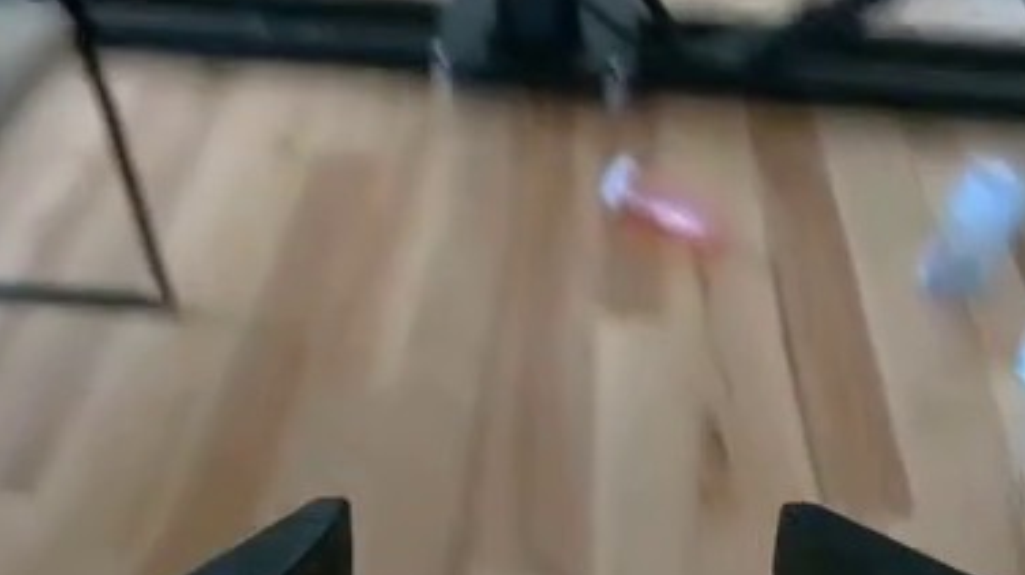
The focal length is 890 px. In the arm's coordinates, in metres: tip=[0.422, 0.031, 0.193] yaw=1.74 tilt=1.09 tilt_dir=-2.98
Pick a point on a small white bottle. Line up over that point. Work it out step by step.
Small white bottle: at (990, 203)
Spot straight below the gripper: below the picture
Error right in the picture ≈ 0.217 m
Error up in the picture ≈ 0.277 m
Picture right, in the arm's axes = (cos(yaw), sin(yaw)) = (cos(1.74), sin(1.74)) = (-0.168, 0.986)
Picture up, in the arm's axes = (-sin(yaw), cos(yaw)) = (-0.986, -0.168)
Move = error right × picture right + error up × picture up = 0.217 × (-0.168, 0.986) + 0.277 × (-0.986, -0.168) = (-0.310, 0.167) m
New position = tip + move = (0.422, 0.031) + (-0.310, 0.167) = (0.112, 0.198) m
Length of the move = √((-0.310)² + 0.167²) = 0.352 m
Lined up already (within 0.02 m)? 0.352 ≥ 0.02, so no
